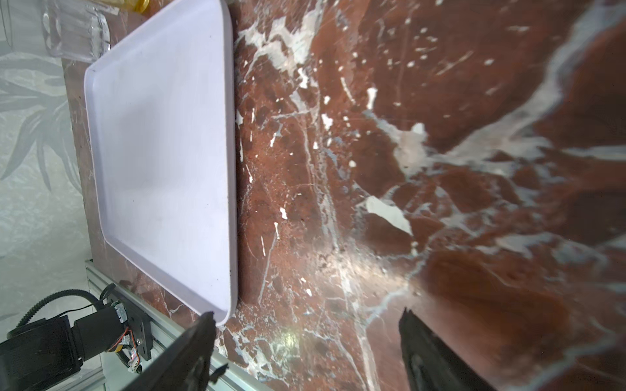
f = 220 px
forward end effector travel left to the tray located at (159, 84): 210 mm
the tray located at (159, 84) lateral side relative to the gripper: Left
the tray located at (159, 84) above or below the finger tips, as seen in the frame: Above
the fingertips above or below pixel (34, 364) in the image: Above
